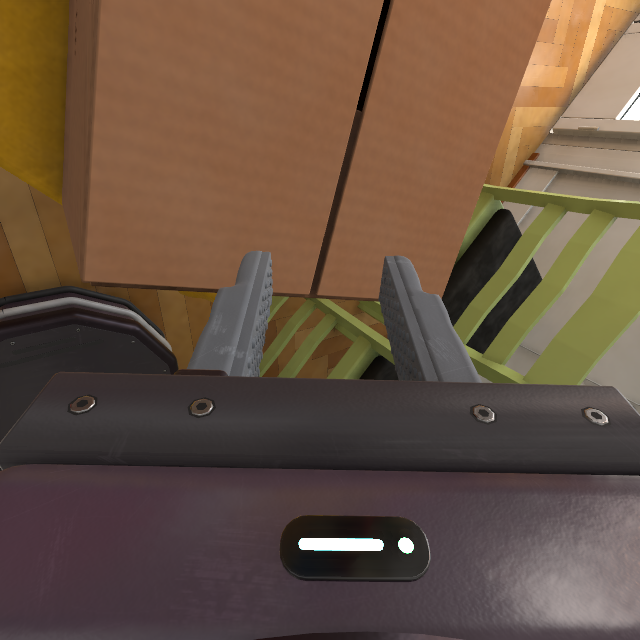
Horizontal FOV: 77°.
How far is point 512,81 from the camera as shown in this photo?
300 millimetres

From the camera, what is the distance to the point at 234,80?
0.200 meters

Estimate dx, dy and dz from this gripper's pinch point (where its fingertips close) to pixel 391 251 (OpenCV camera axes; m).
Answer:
(0.052, -0.034, 0.143)

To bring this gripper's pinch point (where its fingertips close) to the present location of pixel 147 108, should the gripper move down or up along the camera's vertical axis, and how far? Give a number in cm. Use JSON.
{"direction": "up", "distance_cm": 8.0}

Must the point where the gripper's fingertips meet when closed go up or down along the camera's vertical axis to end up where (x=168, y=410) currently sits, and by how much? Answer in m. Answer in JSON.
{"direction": "down", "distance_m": 0.034}

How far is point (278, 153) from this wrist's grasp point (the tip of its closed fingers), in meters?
0.103

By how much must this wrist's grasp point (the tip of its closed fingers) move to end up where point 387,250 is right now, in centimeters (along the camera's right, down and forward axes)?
(4.8, -3.4, 14.0)

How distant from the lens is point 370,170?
0.871 ft

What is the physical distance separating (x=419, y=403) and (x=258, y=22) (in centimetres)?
20.7

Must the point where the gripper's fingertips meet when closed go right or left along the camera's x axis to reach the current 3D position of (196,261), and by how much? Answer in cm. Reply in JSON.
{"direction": "left", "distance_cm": 7.3}

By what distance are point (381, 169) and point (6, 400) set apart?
95.2 centimetres

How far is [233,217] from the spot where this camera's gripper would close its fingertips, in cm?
9.3

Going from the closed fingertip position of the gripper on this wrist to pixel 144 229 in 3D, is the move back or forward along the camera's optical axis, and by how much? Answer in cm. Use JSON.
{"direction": "forward", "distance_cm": 4.4}

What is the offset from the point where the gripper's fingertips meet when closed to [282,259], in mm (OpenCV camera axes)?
(-27, -21, 95)

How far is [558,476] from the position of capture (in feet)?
0.207

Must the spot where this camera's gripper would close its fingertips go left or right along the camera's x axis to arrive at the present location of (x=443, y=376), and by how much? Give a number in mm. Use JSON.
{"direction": "right", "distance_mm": 28}

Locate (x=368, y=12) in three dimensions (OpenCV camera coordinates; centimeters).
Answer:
(2.7, -17.0, 22.2)

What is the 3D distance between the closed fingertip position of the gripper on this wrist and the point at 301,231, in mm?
102

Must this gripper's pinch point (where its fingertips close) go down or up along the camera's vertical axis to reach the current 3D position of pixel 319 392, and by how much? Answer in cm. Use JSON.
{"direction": "down", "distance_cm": 3.2}
